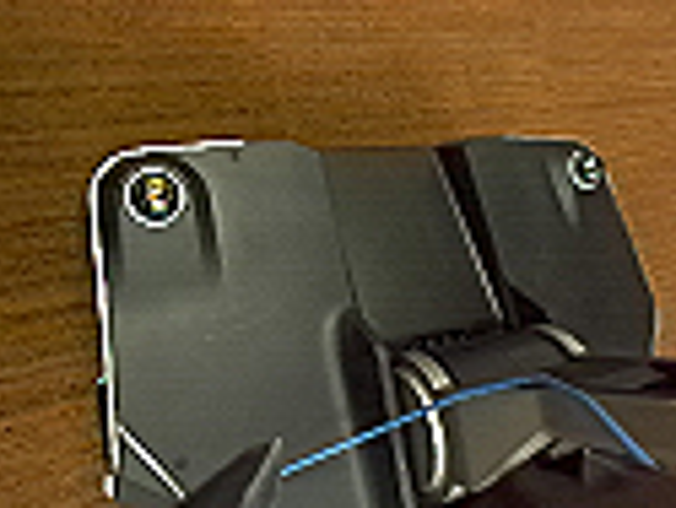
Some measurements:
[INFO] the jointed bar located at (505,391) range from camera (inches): 14
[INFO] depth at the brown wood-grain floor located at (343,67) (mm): 692
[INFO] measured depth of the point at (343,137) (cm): 63
